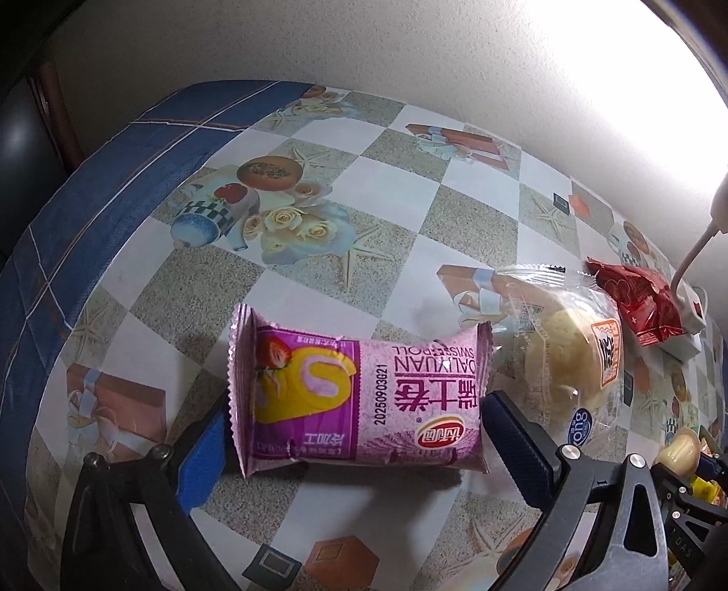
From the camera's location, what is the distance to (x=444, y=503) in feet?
0.32

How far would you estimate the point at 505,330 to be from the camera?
0.463 ft

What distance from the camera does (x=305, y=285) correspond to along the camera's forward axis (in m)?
0.14

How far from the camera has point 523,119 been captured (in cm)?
23.0

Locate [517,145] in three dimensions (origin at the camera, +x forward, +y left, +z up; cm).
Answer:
(25.3, -17.3, 17.4)

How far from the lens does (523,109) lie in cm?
22.0

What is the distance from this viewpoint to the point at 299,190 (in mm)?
177

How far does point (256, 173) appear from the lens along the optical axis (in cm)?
18.5

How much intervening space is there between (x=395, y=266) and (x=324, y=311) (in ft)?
0.15

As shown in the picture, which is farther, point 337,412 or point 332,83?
point 332,83

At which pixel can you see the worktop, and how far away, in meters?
[409,204], 0.180 meters

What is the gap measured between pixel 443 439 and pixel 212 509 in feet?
0.35

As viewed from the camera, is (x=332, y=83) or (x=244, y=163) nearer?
(x=244, y=163)

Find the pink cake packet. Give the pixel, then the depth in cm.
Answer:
(358, 387), 8.6 cm

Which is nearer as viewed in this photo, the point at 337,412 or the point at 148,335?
the point at 337,412

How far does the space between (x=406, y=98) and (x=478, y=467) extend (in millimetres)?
351

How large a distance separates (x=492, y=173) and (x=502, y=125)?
0.10 m

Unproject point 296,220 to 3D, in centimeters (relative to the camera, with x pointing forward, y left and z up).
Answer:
(16.4, 4.1, 4.6)

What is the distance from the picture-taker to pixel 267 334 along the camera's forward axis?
0.09 metres
